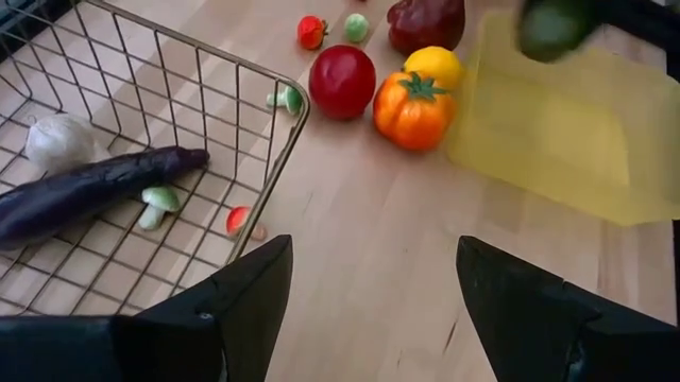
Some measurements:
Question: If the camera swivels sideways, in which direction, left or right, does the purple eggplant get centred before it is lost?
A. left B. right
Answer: A.

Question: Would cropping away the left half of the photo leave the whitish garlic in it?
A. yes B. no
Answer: B.

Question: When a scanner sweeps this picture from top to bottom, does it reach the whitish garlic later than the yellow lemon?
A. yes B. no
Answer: A.

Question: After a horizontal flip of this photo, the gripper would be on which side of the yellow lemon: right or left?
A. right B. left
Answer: A.

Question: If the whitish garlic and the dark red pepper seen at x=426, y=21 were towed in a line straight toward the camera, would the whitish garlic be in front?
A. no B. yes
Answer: B.

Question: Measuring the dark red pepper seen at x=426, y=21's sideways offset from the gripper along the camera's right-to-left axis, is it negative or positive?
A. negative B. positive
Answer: A.

